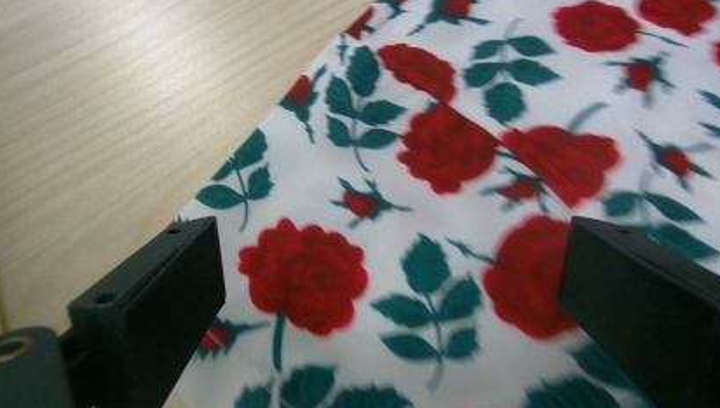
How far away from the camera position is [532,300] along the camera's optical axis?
94 mm

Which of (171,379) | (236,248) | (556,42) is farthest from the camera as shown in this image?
(556,42)

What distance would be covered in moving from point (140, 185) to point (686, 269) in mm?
153

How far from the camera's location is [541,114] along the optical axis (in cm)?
13.0

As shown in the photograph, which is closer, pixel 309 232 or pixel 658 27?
pixel 309 232

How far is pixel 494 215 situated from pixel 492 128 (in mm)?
37

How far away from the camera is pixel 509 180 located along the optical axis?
0.121 meters

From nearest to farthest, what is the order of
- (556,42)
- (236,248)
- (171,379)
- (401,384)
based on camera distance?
(171,379) → (401,384) → (236,248) → (556,42)

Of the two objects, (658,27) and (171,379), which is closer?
(171,379)

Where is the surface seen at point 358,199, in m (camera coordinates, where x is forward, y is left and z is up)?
(0.112, 0.001, 0.001)

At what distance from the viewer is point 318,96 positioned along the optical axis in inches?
5.57

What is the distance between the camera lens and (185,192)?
132mm

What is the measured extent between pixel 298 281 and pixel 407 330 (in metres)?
0.033

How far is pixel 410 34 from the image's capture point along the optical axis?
5.97 inches

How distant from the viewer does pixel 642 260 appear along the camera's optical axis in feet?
0.220

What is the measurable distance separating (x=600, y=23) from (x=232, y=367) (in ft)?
0.578

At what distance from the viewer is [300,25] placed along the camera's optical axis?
6.38 inches

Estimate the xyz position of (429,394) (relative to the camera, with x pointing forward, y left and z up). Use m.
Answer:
(0.099, -0.018, -0.050)

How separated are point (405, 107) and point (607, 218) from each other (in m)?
0.072

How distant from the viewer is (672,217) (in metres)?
0.107

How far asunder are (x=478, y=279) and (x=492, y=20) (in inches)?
4.26

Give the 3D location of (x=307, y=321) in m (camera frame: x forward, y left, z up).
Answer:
(0.110, 0.015, -0.034)

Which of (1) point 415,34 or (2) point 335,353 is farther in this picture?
(1) point 415,34
